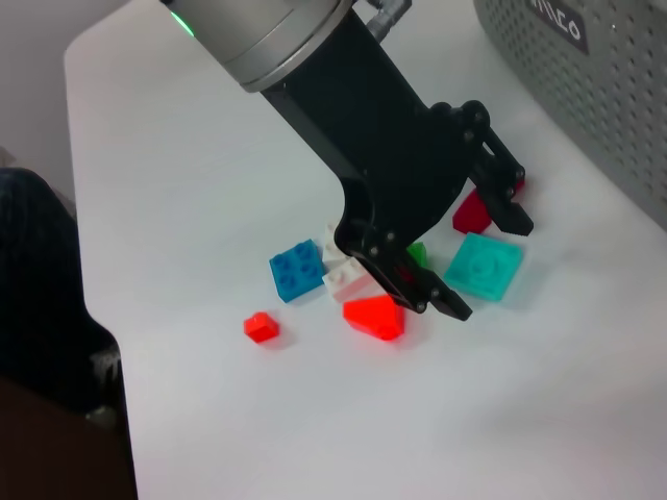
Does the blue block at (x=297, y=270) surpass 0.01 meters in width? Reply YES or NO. YES
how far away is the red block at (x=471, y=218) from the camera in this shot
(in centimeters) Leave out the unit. 35.8
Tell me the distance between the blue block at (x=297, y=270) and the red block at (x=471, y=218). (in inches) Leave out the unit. 4.4
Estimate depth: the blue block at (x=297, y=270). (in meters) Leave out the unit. 0.392
